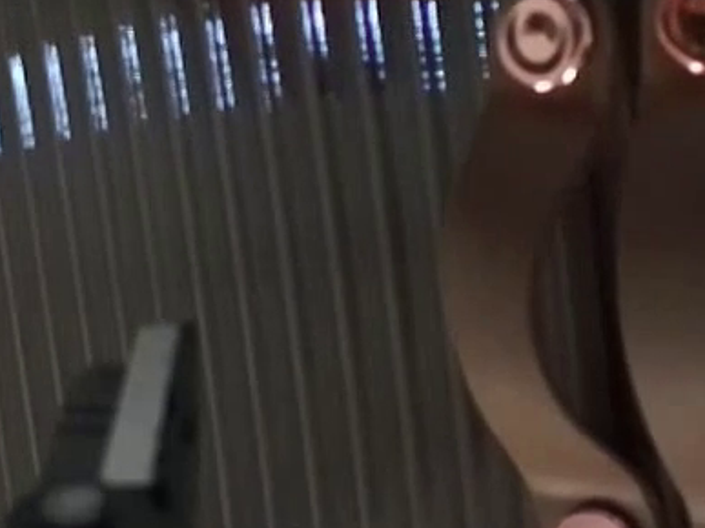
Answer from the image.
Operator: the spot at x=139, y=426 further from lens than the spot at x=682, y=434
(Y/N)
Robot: N.
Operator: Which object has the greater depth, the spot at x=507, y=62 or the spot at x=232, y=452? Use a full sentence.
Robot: Checking the spot at x=507, y=62 against the spot at x=232, y=452, the farther from the camera turns out to be the spot at x=232, y=452.
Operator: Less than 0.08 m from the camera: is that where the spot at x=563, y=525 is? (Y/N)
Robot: N.
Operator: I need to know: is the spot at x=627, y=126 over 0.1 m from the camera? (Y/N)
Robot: Y.
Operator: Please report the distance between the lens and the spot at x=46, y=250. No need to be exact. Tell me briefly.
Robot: The depth of the spot at x=46, y=250 is 0.28 m.
